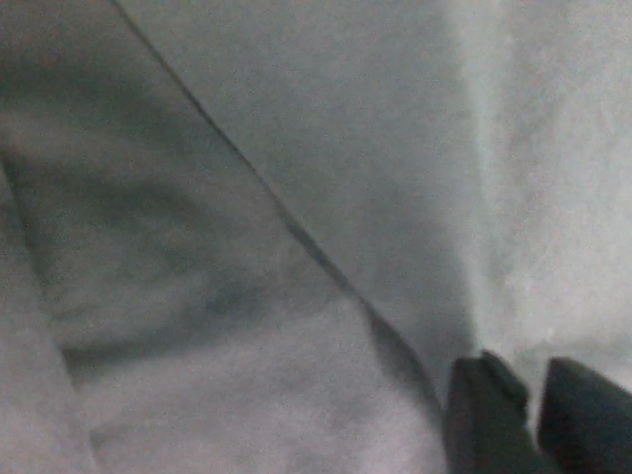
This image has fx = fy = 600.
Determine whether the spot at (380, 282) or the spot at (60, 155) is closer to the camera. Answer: the spot at (60, 155)
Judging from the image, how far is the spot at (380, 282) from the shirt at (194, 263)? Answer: 0.046 m
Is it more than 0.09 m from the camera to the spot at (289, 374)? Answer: yes
